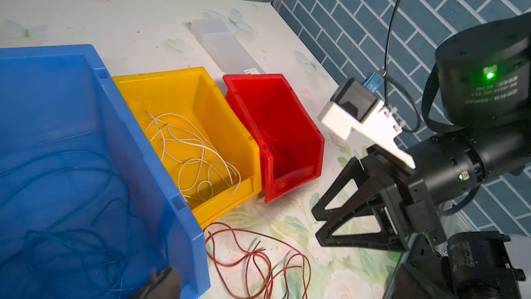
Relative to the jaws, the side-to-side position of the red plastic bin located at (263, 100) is four centimetres left.
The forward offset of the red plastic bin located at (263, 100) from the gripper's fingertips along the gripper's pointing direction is thirty-three centimetres.
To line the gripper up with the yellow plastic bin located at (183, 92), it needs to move fourteen centimetres left.
